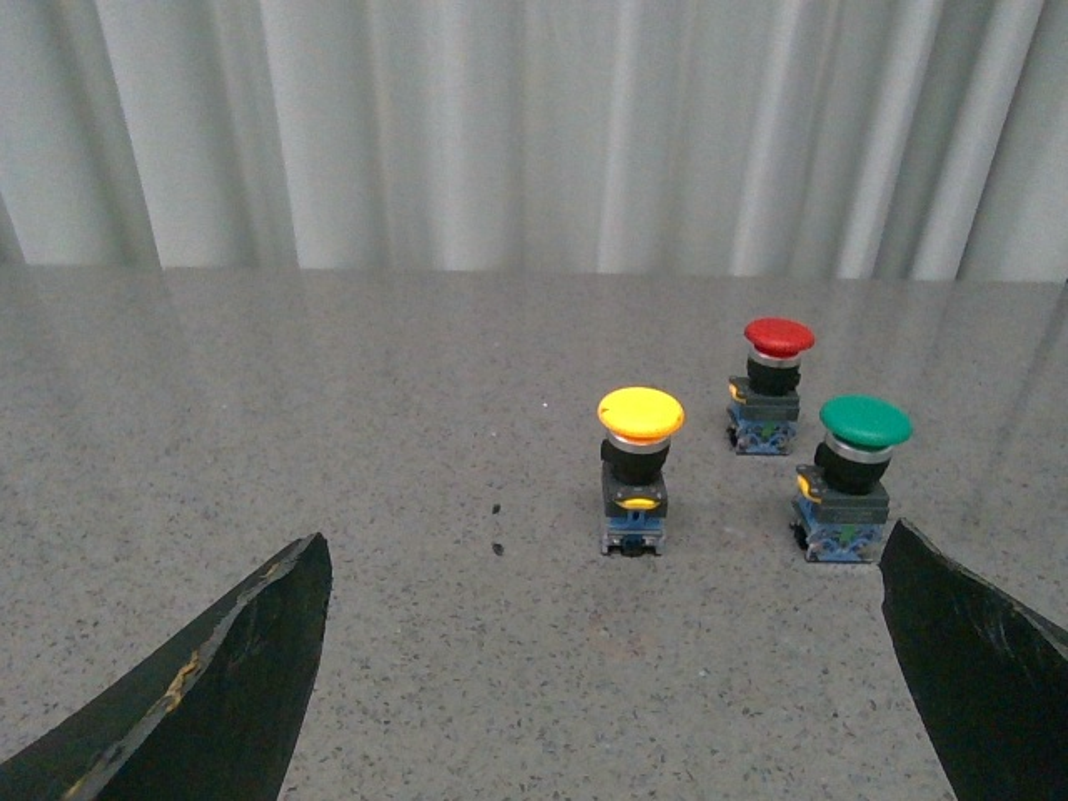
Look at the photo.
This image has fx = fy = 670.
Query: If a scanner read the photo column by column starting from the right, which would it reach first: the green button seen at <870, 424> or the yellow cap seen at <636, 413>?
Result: the green button
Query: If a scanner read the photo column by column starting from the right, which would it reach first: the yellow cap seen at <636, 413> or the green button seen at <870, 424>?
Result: the green button
